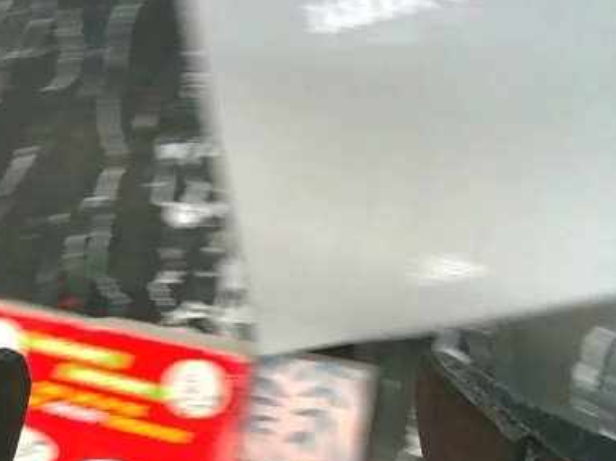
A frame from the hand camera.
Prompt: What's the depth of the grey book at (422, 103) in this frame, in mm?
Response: 264 mm

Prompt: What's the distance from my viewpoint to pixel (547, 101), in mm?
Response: 257 mm

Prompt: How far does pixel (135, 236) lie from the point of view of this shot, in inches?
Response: 12.7 in

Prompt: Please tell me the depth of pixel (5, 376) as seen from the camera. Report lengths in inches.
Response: 5.2 in

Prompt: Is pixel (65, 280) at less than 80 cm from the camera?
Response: yes

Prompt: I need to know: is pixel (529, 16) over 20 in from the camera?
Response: no

